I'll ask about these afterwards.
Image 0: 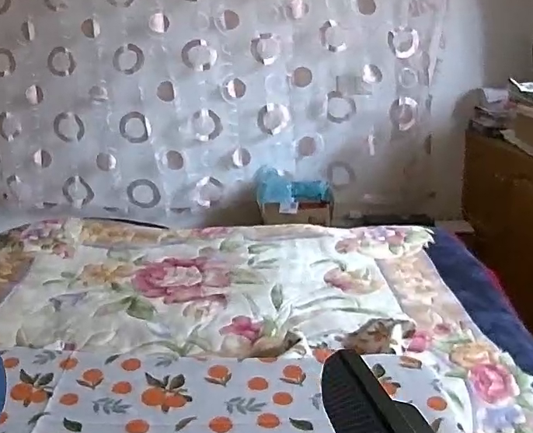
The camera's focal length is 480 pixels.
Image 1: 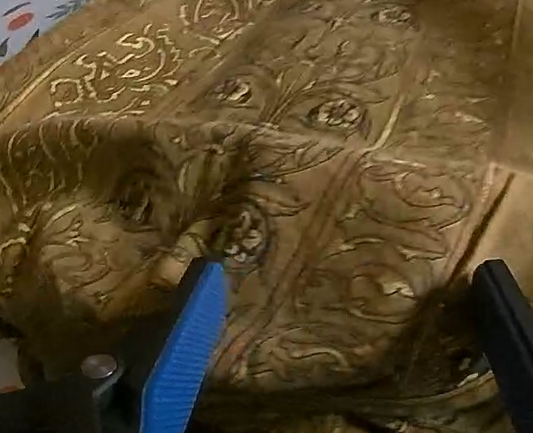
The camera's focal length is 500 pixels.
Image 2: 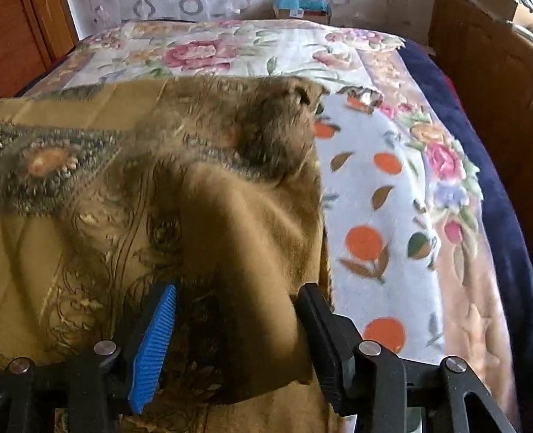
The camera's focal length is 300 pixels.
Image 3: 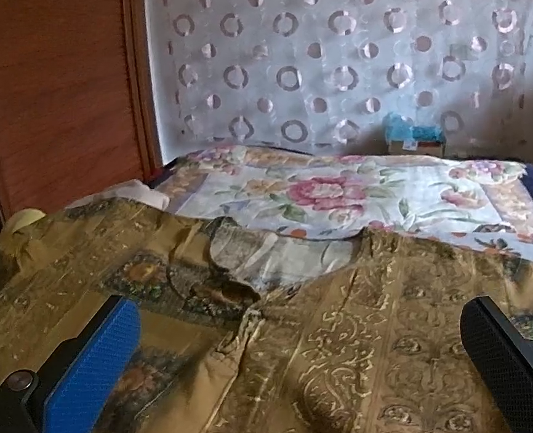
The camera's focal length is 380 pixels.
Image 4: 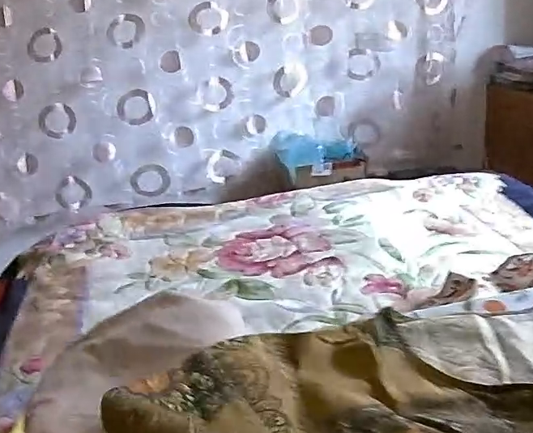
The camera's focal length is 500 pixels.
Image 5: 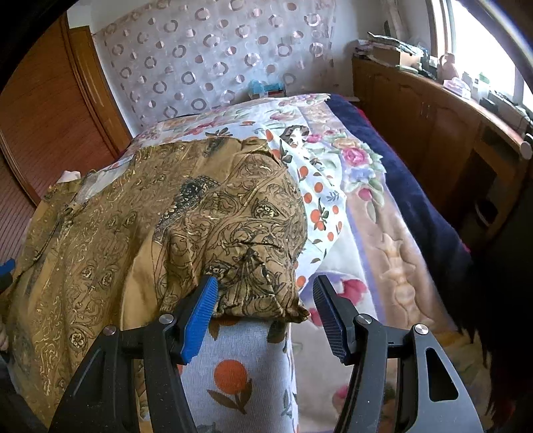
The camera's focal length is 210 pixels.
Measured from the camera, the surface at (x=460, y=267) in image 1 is 0.12m away.
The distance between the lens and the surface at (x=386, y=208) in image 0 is 2.20m.
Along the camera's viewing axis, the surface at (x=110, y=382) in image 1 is 0.08m out.
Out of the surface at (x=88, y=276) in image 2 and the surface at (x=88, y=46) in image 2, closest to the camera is the surface at (x=88, y=276) in image 2.
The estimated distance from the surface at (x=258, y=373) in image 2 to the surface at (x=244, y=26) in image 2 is 1.34m.
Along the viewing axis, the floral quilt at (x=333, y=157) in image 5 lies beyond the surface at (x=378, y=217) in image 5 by 0.16m.
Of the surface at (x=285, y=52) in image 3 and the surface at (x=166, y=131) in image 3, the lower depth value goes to the surface at (x=285, y=52) in image 3.
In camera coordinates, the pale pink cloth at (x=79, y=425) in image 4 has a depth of 0.27m.
